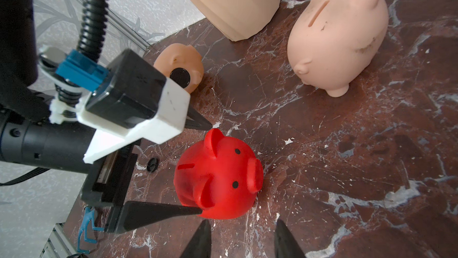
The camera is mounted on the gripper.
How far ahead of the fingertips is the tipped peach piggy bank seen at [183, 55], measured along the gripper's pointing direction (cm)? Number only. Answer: 34.5
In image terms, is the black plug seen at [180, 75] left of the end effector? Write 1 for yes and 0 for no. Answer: 1
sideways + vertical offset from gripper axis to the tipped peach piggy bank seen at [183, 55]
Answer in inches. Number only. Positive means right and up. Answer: [-5.1, 2.0]
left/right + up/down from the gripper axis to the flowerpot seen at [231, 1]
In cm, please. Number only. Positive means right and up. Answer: [-2.0, 14.0]
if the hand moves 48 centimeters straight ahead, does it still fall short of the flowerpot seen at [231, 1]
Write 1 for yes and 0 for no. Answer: 0
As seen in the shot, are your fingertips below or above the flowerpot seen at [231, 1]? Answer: below
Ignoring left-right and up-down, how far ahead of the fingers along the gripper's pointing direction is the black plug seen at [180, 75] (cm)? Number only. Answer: 33.3
